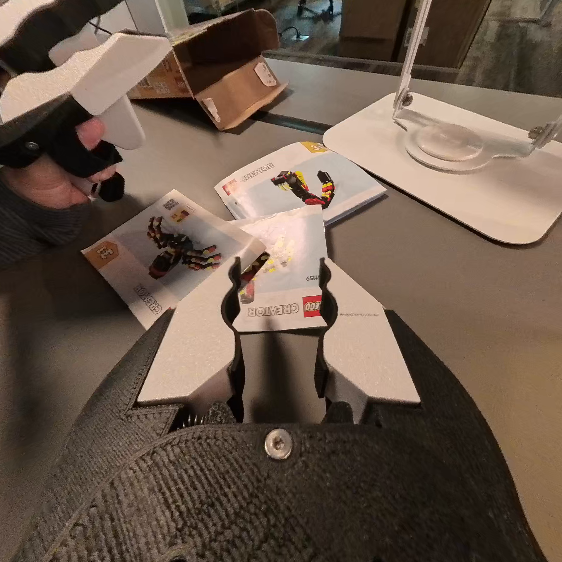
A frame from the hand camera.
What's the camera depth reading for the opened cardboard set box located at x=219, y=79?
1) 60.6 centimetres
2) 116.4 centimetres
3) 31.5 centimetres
3) 31.5 centimetres

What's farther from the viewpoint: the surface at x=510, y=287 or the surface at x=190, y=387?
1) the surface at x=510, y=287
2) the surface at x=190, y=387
1) the surface at x=510, y=287

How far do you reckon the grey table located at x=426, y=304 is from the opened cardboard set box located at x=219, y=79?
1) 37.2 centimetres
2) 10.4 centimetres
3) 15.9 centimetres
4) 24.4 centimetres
1) 37.2 centimetres

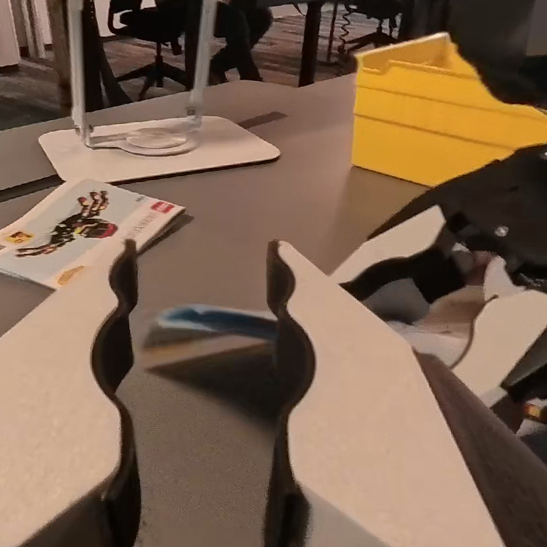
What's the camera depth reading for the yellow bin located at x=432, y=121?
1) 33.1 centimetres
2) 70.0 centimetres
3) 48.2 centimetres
3) 48.2 centimetres

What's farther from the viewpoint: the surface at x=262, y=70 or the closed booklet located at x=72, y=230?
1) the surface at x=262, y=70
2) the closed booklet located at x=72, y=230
1) the surface at x=262, y=70

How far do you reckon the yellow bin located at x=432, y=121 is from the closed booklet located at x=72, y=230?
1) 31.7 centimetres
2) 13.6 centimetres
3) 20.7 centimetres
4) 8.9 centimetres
1) 31.7 centimetres

